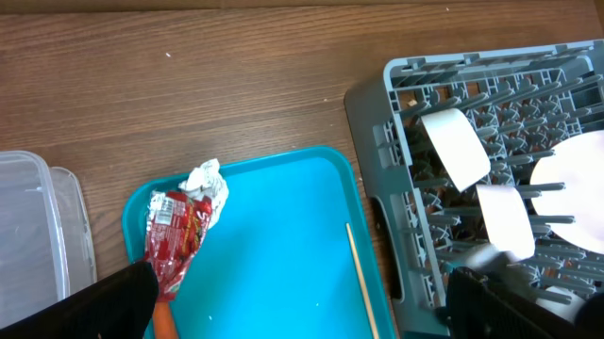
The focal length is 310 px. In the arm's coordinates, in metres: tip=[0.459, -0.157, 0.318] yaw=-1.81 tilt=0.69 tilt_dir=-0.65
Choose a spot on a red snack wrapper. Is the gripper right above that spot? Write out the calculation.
Red snack wrapper: at (179, 216)
Spot straight below the gripper: (224, 234)
Gap right in the image ≈ -0.055 m
Gap up in the image ≈ 0.022 m
Image right, in the arm's axes = (cos(yaw), sin(yaw)) = (cos(-1.81), sin(-1.81)) = (-0.237, -0.972)
Image up, in the arm's axes = (-sin(yaw), cos(yaw)) = (0.972, -0.237)
Move = gap right * image right + gap up * image up = -0.055 * (-0.237, -0.972) + 0.022 * (0.972, -0.237) = (0.034, 0.048) m
Target = tip + move = (0.459, -0.157) + (0.034, 0.048) = (0.493, -0.109) m
Length of the move = sqrt(0.034^2 + 0.048^2) = 0.059 m
Lined up (within 0.02 m)? 0.059 >= 0.02, so no
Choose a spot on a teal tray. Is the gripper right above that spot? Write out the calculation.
Teal tray: at (271, 287)
Spot straight below the gripper: (224, 234)
Gap right in the image ≈ 0.062 m
Gap up in the image ≈ -0.070 m
Image right, in the arm's axes = (cos(yaw), sin(yaw)) = (cos(-1.81), sin(-1.81)) = (-0.237, -0.972)
Image up, in the arm's axes = (-sin(yaw), cos(yaw)) = (0.972, -0.237)
Move = gap right * image right + gap up * image up = 0.062 * (-0.237, -0.972) + (-0.070) * (0.972, -0.237) = (-0.083, -0.044) m
Target = tip + move = (0.459, -0.157) + (-0.083, -0.044) = (0.376, -0.201) m
Length of the move = sqrt((-0.083)^2 + (-0.044)^2) = 0.094 m
Lined up (within 0.02 m)? 0.094 >= 0.02, so no
